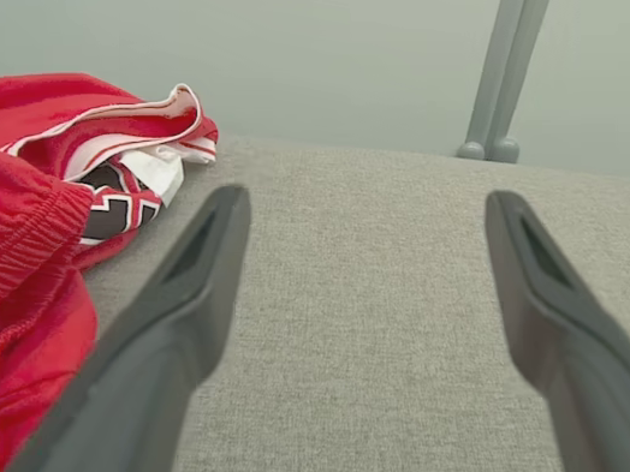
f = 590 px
point column 81, row 268 or point column 577, row 180 nearer to camera -> Should be point column 81, row 268.
Relative to the camera, is point column 578, row 240 nearer than point column 470, row 392? Write 1 for yes and 0 for no. -> 0
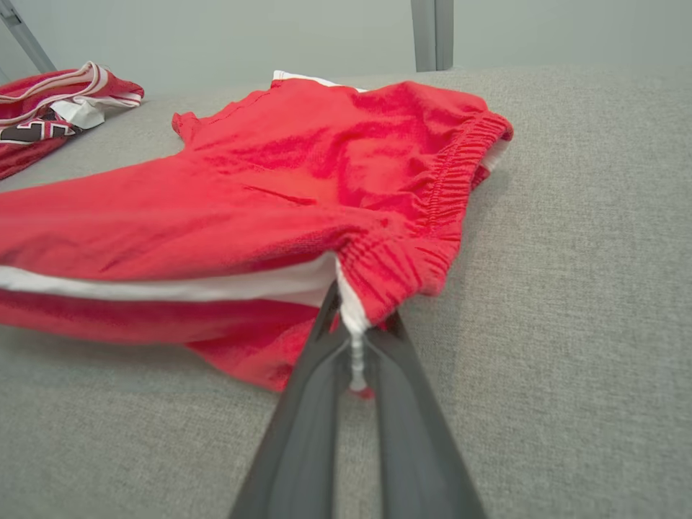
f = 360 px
point column 357, row 19 or point column 44, row 412 nearer to camera -> Should be point column 44, row 412.
Relative to the camera, is point column 484, row 200 nearer than point column 584, row 478? Write 1 for yes and 0 for no. -> 0
